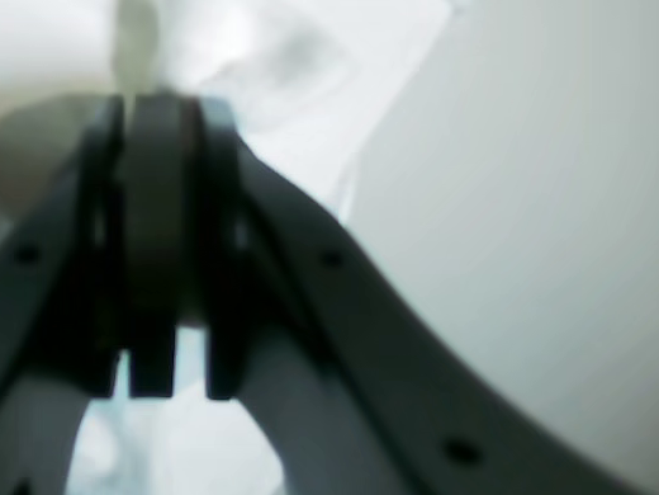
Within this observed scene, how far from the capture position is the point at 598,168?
277mm

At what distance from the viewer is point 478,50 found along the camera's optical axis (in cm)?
21.3

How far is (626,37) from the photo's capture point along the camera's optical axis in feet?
0.836

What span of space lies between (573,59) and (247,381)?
189 millimetres

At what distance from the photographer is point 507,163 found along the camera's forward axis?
244 millimetres

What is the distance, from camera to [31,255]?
0.079 metres

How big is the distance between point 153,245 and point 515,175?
185mm

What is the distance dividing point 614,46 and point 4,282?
0.762 ft

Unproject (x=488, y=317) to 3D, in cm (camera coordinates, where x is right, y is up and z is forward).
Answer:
(5.6, -2.5, 27.7)

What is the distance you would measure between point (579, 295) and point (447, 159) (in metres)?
0.113

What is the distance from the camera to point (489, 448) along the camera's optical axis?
0.206 ft

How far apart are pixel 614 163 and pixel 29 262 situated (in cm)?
24.8

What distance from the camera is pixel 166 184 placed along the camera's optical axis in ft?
0.293

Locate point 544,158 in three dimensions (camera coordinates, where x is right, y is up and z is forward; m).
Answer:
(0.070, 0.031, 0.256)

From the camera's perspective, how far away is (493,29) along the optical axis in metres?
0.214

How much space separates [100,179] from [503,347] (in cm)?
22.6

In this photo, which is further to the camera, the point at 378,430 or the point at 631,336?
the point at 631,336

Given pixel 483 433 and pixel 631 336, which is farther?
pixel 631 336

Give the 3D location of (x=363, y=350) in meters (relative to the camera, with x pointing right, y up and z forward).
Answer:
(0.003, -0.010, 0.071)

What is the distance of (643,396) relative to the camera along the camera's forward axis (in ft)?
1.266
